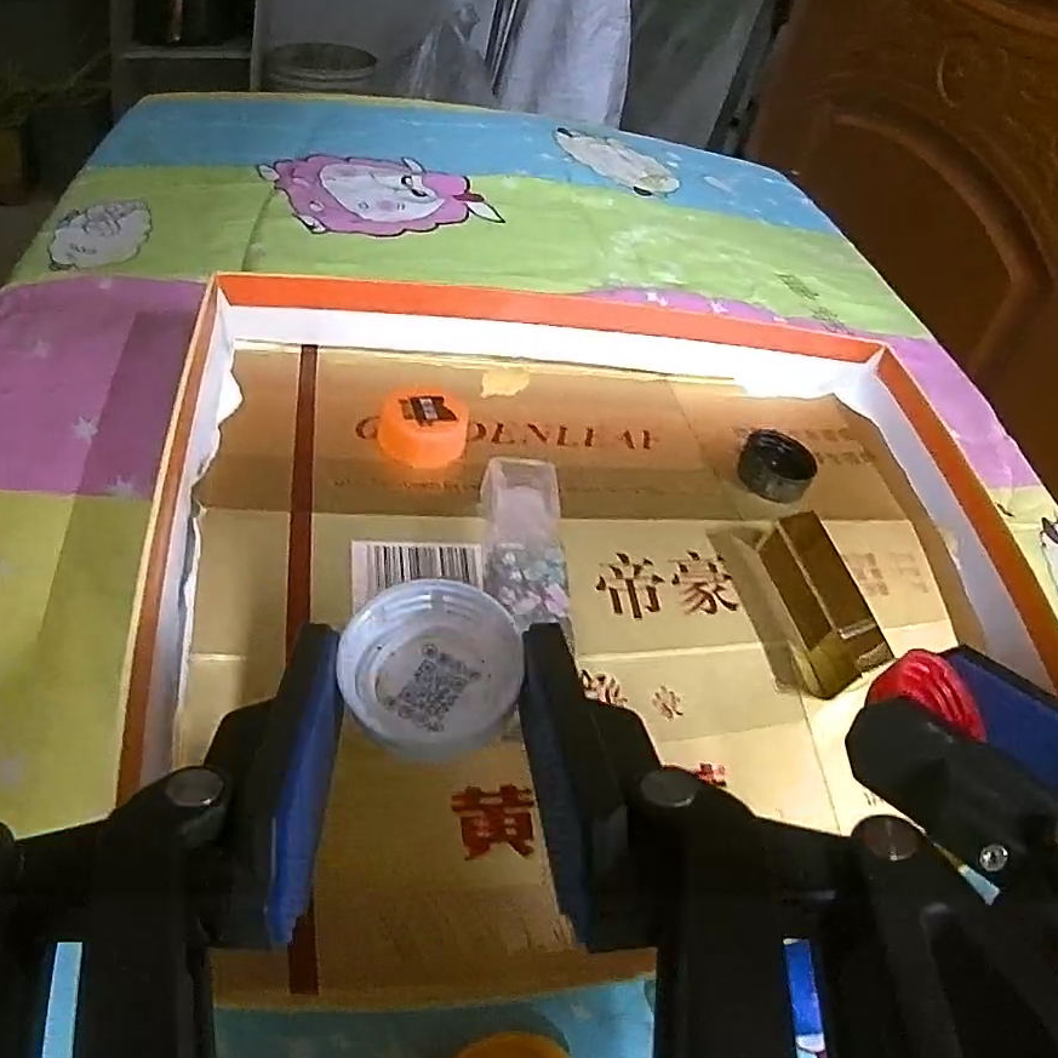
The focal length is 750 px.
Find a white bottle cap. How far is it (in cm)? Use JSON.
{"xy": [432, 680], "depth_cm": 11.6}
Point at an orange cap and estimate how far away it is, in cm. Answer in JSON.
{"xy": [422, 428], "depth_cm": 24.0}
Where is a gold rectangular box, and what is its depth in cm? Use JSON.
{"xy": [819, 601], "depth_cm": 20.6}
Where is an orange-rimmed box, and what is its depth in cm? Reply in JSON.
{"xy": [565, 316], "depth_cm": 28.5}
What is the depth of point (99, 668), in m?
0.18
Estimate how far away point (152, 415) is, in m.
0.25
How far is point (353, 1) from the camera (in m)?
1.74
